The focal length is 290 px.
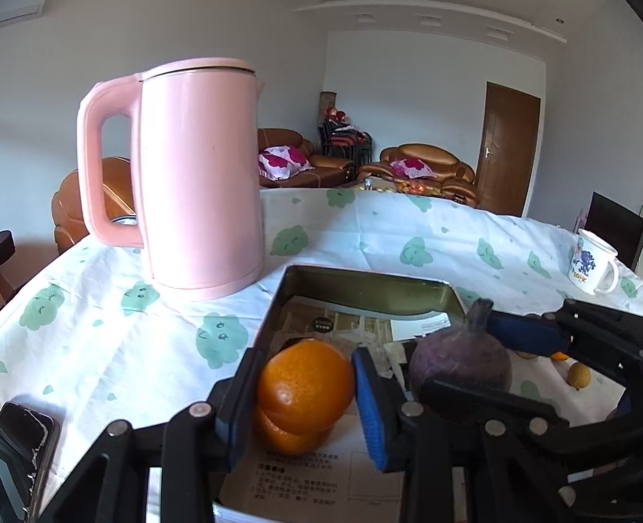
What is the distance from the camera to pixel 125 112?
0.182m

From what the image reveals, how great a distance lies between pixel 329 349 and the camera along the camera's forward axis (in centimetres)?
10.6

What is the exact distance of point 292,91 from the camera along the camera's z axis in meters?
3.526

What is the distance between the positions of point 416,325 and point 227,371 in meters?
0.168

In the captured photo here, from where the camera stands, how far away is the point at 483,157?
3.564 m

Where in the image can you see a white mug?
[593, 261]

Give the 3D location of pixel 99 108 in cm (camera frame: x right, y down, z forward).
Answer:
(-18.3, -13.6, 15.8)

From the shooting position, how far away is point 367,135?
13.327ft

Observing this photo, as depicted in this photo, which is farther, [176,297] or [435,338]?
[176,297]

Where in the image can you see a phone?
(9,473)

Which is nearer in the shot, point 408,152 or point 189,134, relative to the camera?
point 189,134

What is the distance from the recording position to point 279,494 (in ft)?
0.362

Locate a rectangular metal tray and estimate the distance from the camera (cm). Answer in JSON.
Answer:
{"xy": [363, 282], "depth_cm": 24.6}

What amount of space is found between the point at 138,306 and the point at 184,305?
0.164ft

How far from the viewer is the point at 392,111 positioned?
12.748 feet

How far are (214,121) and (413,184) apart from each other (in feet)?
7.305

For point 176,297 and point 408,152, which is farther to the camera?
point 408,152

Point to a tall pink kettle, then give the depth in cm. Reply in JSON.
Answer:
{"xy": [196, 176], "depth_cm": 21.9}

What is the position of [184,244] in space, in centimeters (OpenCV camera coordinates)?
(-12.6, -1.8, 24.1)

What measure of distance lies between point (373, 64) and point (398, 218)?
456.1 cm

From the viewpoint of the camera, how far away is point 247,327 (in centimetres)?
23.4
